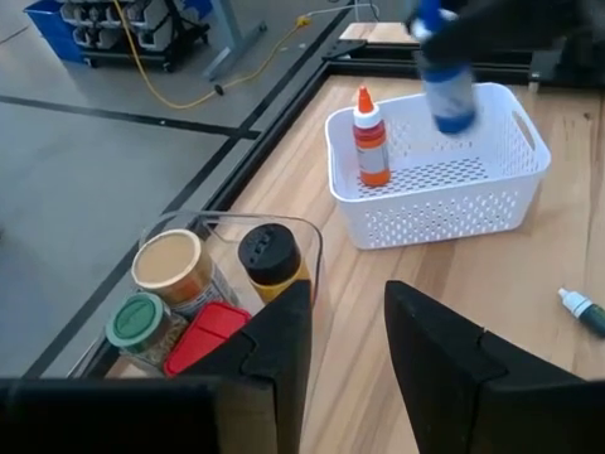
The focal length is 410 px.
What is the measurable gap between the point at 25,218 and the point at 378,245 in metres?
2.210

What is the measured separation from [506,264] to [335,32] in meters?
2.641

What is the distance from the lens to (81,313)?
158.3 cm

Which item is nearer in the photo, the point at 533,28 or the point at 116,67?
the point at 533,28

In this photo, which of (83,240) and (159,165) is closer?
(83,240)

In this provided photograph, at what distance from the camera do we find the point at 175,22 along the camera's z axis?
2747 millimetres

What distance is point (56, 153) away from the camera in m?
2.432

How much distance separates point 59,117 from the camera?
271.6cm

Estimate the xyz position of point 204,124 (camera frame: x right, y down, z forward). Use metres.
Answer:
(-0.539, -0.569, 2.280)

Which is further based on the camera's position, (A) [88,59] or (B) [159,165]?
(A) [88,59]

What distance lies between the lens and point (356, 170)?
49.3 cm

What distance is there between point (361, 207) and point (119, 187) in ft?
6.475

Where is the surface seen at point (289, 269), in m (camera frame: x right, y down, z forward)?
(-0.010, 0.032, 0.305)

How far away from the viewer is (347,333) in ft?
1.217

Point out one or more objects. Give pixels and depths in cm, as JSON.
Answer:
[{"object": "orange-capped bottle", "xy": [372, 136], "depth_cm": 42.9}, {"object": "basket", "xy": [436, 177], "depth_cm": 47.0}]

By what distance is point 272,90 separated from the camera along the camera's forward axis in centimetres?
236.4

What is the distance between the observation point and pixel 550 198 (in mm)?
416

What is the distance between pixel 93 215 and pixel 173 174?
1.363 feet
